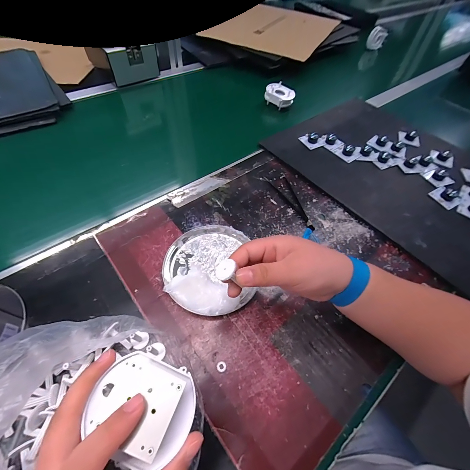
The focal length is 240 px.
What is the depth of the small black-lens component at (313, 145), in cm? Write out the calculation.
Edges: (301, 142), (326, 135)
Real size ≈ 5.3 cm
Size in pixels = sqrt((326 - 301)^2 + (142 - 135)^2) = 26 px
Depth = focal length * real size / size in pixels = 240 * 5.3 / 26 = 48.9 cm
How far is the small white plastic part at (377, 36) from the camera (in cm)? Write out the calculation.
Edges: (382, 26), (369, 50)
Real size ≈ 10.0 cm
Size in pixels = sqrt((382 - 369)^2 + (50 - 26)^2) = 27 px
Depth = focal length * real size / size in pixels = 240 * 10.0 / 27 = 88.9 cm
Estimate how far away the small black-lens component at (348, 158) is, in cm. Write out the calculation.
Edges: (332, 152), (360, 152)
Real size ≈ 5.4 cm
Size in pixels = 360 - 332 = 28 px
Depth = focal length * real size / size in pixels = 240 * 5.4 / 28 = 46.3 cm
